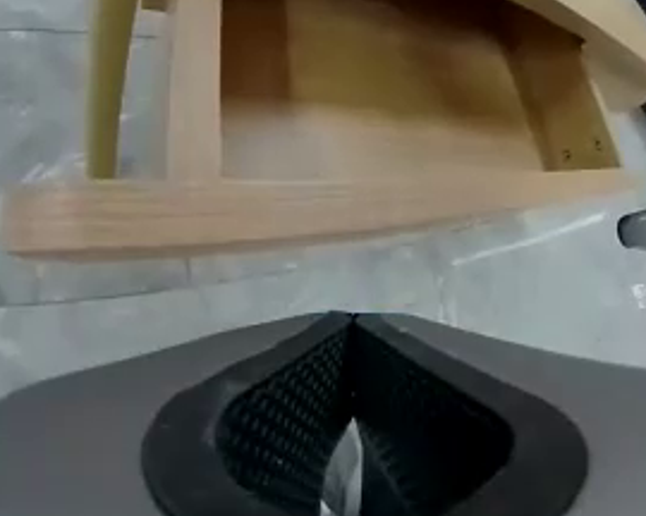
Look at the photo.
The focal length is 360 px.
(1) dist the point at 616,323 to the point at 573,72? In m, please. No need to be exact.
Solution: ~1.06 m
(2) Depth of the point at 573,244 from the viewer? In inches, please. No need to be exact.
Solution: Looks like 37 in.
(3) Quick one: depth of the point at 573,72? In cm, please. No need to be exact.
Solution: I'd estimate 26 cm.
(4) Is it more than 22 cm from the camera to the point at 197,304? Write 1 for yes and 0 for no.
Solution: 1
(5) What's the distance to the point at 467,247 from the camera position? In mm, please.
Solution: I'd say 754 mm.
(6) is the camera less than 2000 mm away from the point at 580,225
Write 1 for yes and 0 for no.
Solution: 1
